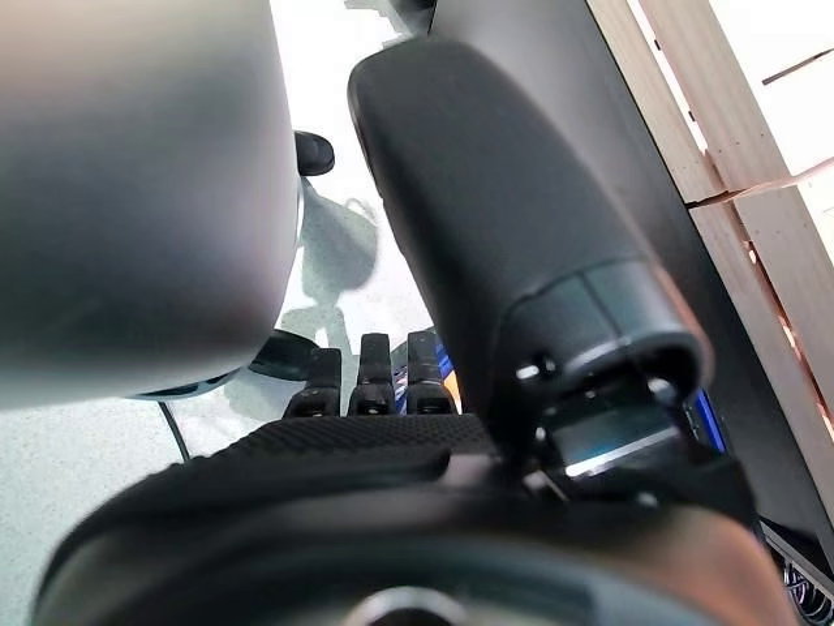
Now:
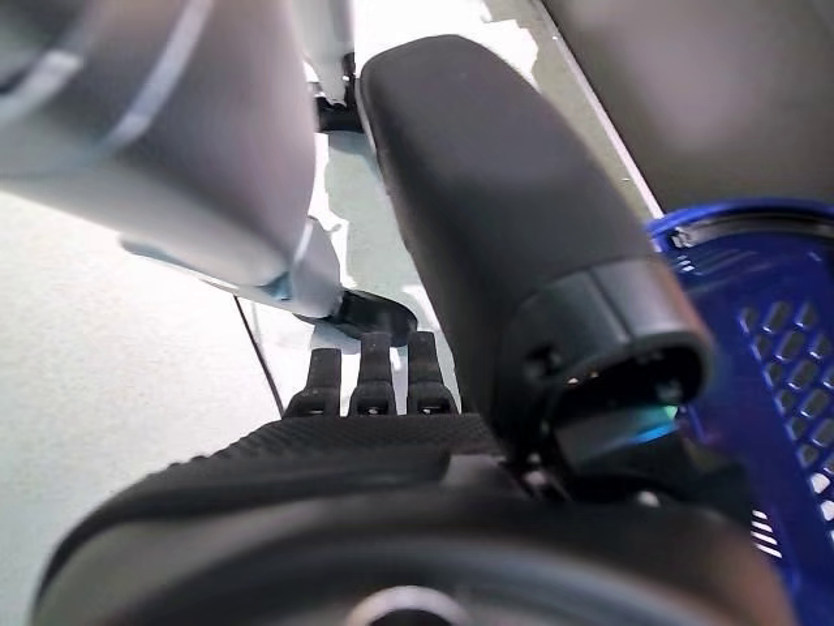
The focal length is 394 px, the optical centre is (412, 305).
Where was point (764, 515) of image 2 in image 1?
hidden
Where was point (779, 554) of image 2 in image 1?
hidden
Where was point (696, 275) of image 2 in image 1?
hidden
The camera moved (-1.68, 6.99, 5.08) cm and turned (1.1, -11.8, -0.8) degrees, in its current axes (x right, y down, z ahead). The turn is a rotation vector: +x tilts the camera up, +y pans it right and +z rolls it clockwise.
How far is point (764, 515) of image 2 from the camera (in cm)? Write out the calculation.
Same point in image 1: hidden, so can't triangulate
Depth by eye ≈ 40.0 cm
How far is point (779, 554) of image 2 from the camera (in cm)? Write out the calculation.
Same point in image 1: hidden, so can't triangulate
Depth by eye ≈ 39.0 cm
